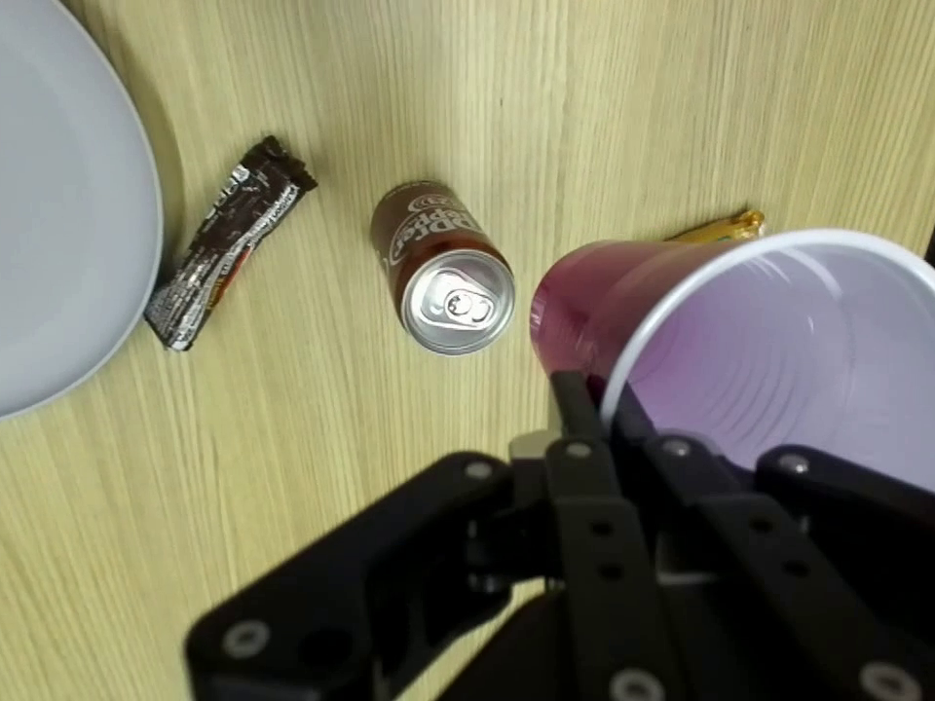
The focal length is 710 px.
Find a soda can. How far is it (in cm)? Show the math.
Location: (443, 267)
Edges: (389, 284), (496, 248)
Size in the image = √((496 - 389)² + (284 - 248)²) = 113 px
Physical size ≈ 5.2 cm
Distance = focal length · physical size / size in the image = 710 · 5.2 / 113 = 32.7 cm
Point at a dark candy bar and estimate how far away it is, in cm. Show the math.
Location: (229, 246)
Edges: (154, 332), (292, 154)
Size in the image = √((292 - 154)² + (332 - 154)²) = 225 px
Physical size ≈ 12.5 cm
Distance = focal length · physical size / size in the image = 710 · 12.5 / 225 = 39.4 cm
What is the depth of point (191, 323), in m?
0.393
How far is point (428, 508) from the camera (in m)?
0.110
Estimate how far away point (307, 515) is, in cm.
49.6
